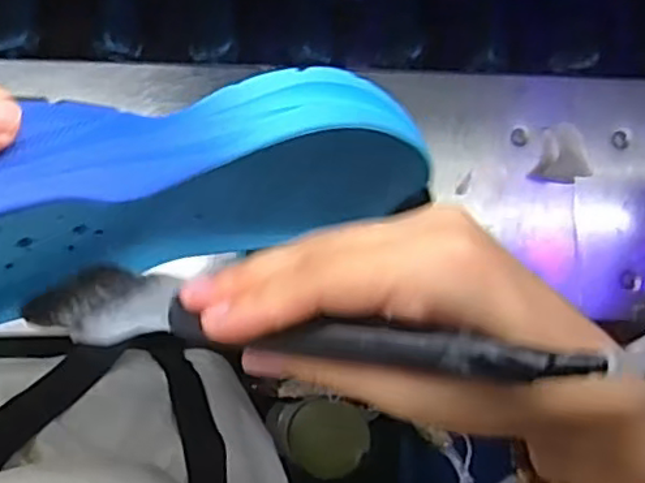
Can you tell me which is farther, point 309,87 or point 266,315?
point 309,87

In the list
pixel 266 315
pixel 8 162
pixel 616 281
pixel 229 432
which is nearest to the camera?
pixel 8 162

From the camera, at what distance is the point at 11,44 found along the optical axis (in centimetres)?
65.9

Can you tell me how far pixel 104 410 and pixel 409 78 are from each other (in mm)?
451

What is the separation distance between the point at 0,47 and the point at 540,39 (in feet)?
1.842

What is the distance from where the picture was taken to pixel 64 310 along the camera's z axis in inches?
9.65

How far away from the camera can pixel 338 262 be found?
21.5cm

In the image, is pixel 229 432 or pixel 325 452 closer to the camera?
pixel 229 432

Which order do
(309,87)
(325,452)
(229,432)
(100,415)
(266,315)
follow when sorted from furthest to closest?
(325,452)
(229,432)
(100,415)
(309,87)
(266,315)

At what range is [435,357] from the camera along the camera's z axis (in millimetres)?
216

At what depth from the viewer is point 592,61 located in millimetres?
874

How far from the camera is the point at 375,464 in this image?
70.0cm

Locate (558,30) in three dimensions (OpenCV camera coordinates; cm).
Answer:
(24.0, -22.2, 86.5)

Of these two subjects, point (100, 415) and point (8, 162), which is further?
point (100, 415)

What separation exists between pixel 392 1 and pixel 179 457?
1.714 feet

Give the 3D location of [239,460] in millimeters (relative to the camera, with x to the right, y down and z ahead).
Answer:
(-60, 156, 517)

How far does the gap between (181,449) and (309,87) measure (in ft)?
0.961

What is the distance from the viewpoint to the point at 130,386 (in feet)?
1.797

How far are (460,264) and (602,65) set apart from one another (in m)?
0.741

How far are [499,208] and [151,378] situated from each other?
1.236 feet

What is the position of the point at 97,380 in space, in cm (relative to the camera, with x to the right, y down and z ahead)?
(-17.1, 10.6, 53.5)

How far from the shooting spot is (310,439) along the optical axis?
0.691m

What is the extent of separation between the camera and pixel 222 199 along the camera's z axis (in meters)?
0.307
